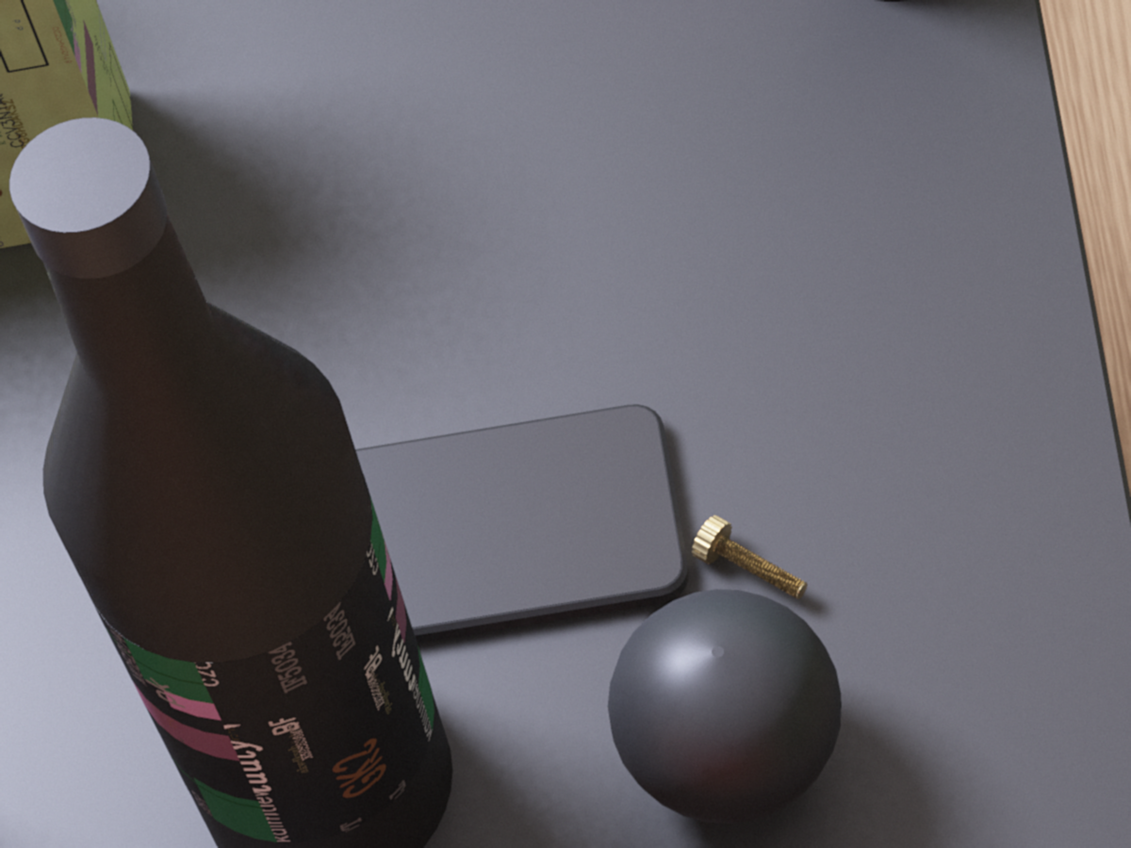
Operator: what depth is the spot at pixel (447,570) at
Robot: Its depth is about 88.4 centimetres.
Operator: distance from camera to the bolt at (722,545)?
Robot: I'd say 87.8 centimetres.
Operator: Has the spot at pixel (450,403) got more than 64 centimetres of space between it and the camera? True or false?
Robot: True
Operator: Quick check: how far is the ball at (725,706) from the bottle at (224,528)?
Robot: Roughly 17.7 centimetres in a straight line.
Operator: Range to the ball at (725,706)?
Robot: Estimated at 78.9 centimetres.
